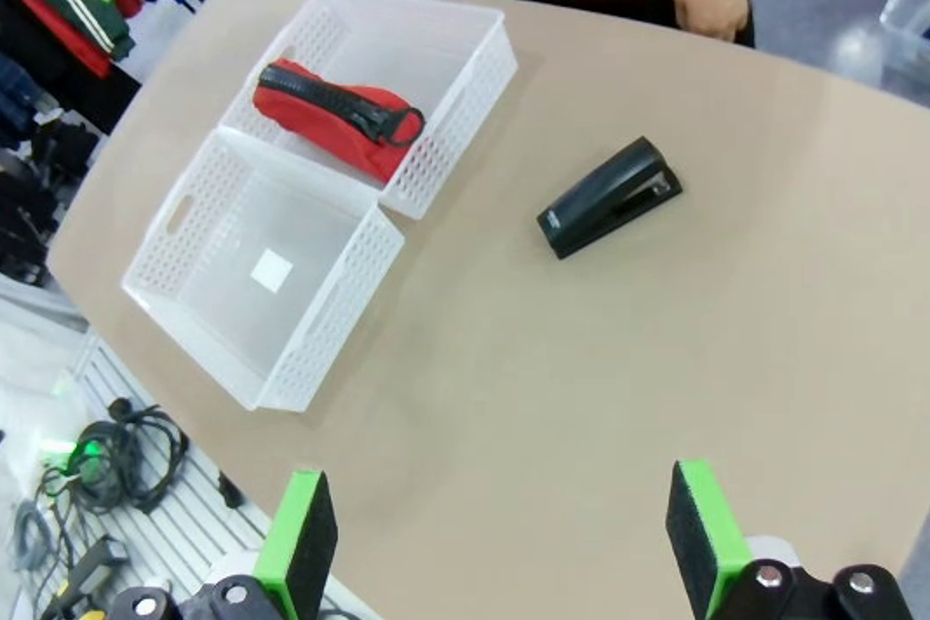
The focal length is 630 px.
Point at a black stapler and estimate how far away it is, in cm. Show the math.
Location: (633, 183)
Edges: (547, 240), (664, 161)
Size in the image = sqrt((664 - 547)^2 + (240 - 161)^2) = 141 px
Physical size: about 11.1 cm
Distance = focal length * physical size / size in the image = 630 * 11.1 / 141 = 49.6 cm
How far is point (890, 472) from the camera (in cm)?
37.2
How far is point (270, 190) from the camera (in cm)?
69.6
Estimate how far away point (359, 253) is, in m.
0.541
